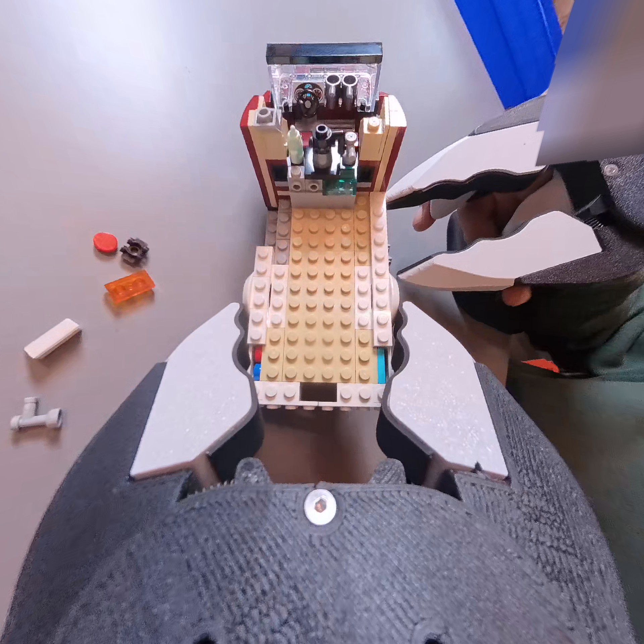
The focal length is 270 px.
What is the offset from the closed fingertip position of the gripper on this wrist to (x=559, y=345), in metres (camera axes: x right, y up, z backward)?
(0.249, -0.034, -0.138)

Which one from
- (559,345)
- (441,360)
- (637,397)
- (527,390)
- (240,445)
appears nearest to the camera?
(240,445)

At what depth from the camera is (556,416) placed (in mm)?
265

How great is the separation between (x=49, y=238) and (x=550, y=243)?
0.219 metres

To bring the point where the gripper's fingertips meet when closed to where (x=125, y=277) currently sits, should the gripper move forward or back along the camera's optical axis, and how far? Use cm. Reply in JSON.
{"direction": "back", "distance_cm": 3.1}

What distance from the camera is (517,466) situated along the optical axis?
0.198ft

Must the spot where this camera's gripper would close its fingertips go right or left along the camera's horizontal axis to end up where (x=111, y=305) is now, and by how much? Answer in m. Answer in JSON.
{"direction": "left", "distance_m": 0.087}

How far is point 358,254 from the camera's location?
5.21 inches

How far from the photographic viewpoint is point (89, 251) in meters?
0.111

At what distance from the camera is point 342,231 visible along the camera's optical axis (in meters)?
0.134

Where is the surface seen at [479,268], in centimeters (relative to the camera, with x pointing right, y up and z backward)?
(7.9, 2.7, -13.5)

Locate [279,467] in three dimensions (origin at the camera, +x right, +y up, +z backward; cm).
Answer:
(-2.3, -7.9, -14.7)

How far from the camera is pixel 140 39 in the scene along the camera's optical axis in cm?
13.3

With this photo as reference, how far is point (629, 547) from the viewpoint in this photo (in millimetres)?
190

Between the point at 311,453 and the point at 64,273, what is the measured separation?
14.6cm

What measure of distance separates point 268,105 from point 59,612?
167mm

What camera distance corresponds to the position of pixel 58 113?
0.363ft

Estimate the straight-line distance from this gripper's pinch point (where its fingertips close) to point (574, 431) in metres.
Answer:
0.277

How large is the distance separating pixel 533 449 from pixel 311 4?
0.320 meters

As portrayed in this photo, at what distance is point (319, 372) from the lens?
11.9cm

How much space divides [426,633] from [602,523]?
28.0cm

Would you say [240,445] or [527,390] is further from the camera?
[527,390]

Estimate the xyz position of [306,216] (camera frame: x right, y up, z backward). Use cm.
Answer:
(-0.8, 5.4, -13.8)

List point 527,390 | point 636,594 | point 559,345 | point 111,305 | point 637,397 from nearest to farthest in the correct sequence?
1. point 111,305
2. point 636,594
3. point 637,397
4. point 559,345
5. point 527,390

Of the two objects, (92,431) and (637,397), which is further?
(637,397)

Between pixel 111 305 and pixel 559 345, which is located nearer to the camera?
pixel 111 305

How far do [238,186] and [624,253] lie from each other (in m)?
0.197
